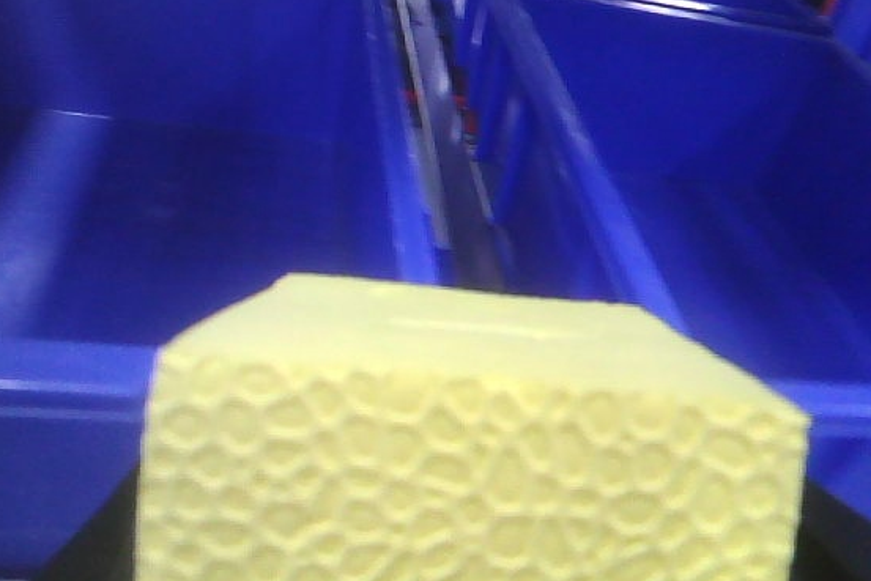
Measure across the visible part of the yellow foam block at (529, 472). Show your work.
Actual size ≈ 6.1 cm
Endpoints: (140, 472), (804, 472)
Size in the image = 804 - 140 = 664 px
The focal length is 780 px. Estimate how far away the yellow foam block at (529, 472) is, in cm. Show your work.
Distance = focal length × actual size / size in the image = 780 × 6.1 / 664 = 7.2 cm
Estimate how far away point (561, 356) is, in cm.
8.2
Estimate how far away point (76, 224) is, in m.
0.563
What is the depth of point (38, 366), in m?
0.267
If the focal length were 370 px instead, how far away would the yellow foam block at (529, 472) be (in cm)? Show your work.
Distance = focal length × actual size / size in the image = 370 × 6.1 / 664 = 3.4 cm
